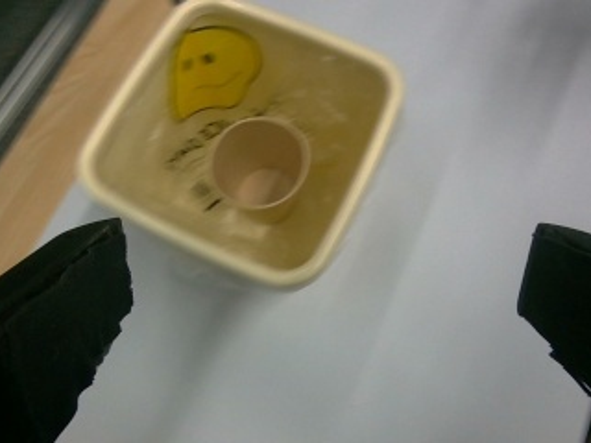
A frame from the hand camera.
Query: At which pixel can you see the cream square plastic bin, and how far away, in centimetres?
Result: <364, 167>, 23 cm
Query: How far does the surface at <170, 390> lie from the point of view of this shot, in centimetres? A rough figure will do.
Result: 34
Query: Where in the image can you see the yellow smiley-face sticker?
Result: <213, 59>
